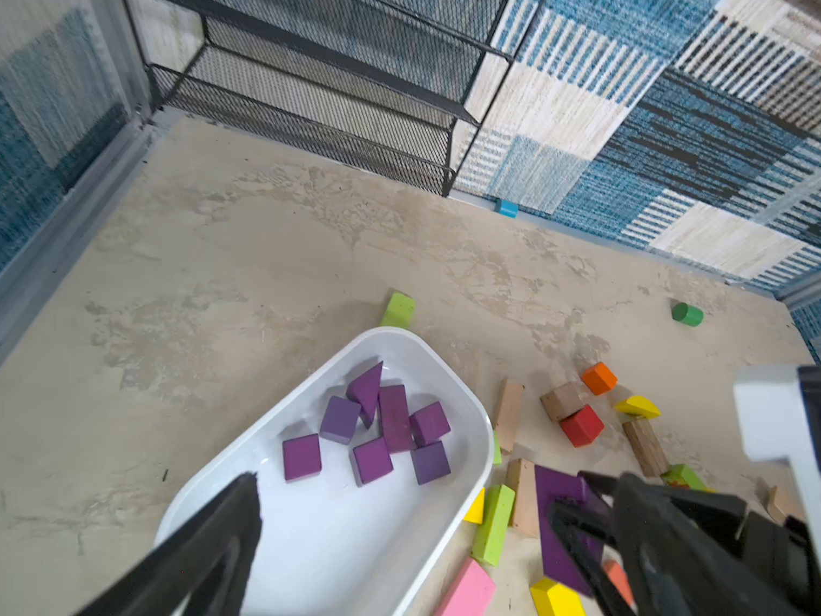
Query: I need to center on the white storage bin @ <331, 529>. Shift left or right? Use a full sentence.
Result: Compared with the jaws, the white storage bin @ <331, 529> is off to the left.
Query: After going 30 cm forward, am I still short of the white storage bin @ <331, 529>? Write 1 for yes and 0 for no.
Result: 0
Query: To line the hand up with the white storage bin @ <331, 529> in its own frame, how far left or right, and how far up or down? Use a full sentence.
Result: To line the gripper up with the white storage bin @ <331, 529> in its own frame, it should move 9.0 cm to the left and 22.4 cm down.
